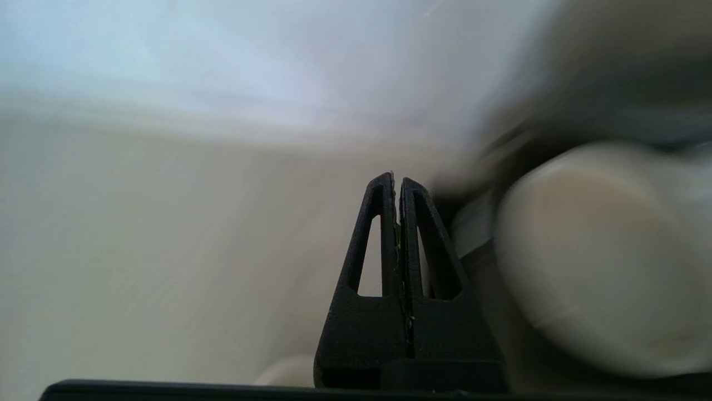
[request] Find the real distance, not the image one, between the spot at (x=269, y=376) and the spot at (x=276, y=196). Give it in cm.
[reply] 23.8 centimeters
[request] Find the real distance, not the image one, between the spot at (x=409, y=143) and the spot at (x=151, y=209). Give it in cm.
[reply] 39.8 centimeters
[request] Find the real distance, not the image one, between the spot at (x=38, y=258) and the spot at (x=36, y=371). Give it in cm.
[reply] 14.1 centimeters
